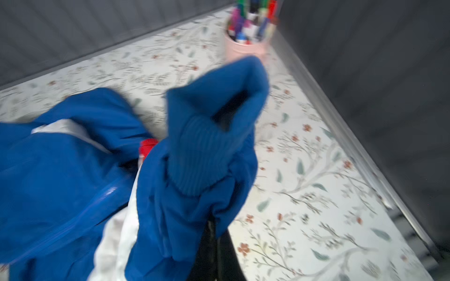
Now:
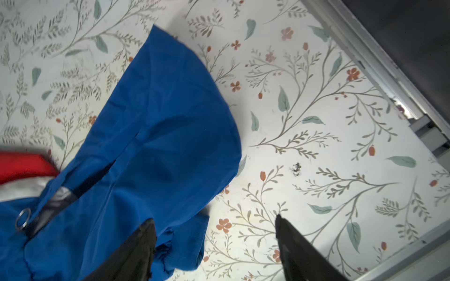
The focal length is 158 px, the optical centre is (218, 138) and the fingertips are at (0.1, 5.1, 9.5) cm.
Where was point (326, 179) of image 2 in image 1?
[326, 232]
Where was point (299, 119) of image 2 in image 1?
[309, 183]
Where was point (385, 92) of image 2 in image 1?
[369, 183]
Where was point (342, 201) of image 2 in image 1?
[336, 253]
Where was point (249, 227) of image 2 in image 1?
[263, 256]
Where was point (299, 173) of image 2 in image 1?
[306, 222]
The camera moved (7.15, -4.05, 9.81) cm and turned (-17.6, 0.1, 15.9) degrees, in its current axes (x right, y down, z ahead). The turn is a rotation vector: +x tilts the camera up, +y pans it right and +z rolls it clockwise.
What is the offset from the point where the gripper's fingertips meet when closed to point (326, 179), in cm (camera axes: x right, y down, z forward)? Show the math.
Same point in image 1: (326, 232)
Lens distortion: small, but non-square pixels can throw off triangulation
Estimated depth ≈ 20.1 cm
Right of the camera ≈ 13.8 cm
Down from the camera ≈ 4.9 cm
Offset = (right, down, depth) - fingertips = (13.8, 4.9, 20.1) - (0.1, 5.1, 9.5) = (13.7, -0.2, 10.6) cm
Would the fingertips close on that exact spot? no
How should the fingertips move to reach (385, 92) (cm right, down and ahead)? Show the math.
Same point in image 1: (369, 183)
Lens distortion: small
With the camera's turn undone = (369, 183) rotated by (17.6, -0.1, -15.9) degrees = (368, 91)
Shift in x = 368 - 385 = -17 px
Pixels from centre = 368 - 218 = 150 px
Depth = (focal length * move right - pixels from centre * move ahead) / shift = (158 * 7.15 - 150 * 9.81) / (-17) = (1129.7 - 1471.5) / (-17) = -341.8 / (-17) = 20.1 cm
Right of the camera ≈ 21.4 cm
Down from the camera ≈ -5.4 cm
Offset = (right, down, depth) - fingertips = (21.4, -5.4, 20.1) - (0.1, 5.1, 9.5) = (21.3, -10.5, 10.6) cm
Would the fingertips close on that exact spot? no
